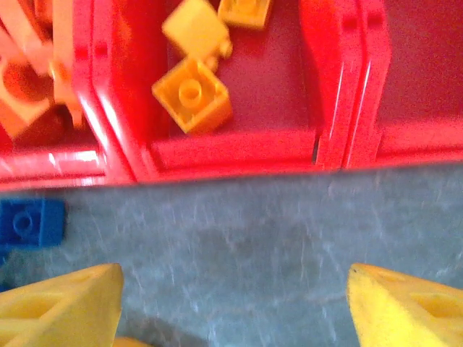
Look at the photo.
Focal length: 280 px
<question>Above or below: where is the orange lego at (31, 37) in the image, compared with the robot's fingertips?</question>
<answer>above</answer>
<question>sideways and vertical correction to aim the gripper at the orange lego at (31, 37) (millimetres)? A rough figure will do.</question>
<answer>left by 128 millimeters, up by 71 millimeters</answer>
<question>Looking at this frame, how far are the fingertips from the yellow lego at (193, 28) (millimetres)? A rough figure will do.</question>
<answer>approx. 157 millimeters</answer>
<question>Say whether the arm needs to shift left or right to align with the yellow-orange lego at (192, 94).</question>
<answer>left</answer>
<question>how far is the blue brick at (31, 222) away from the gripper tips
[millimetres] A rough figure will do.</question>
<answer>approx. 160 millimeters</answer>
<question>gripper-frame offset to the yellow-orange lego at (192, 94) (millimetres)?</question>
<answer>left by 25 millimeters, up by 41 millimeters, forward by 97 millimeters</answer>
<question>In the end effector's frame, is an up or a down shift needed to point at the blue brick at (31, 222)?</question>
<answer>down</answer>
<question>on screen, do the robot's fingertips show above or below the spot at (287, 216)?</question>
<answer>below</answer>
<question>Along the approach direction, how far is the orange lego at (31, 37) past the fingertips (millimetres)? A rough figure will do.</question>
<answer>approx. 127 millimeters</answer>
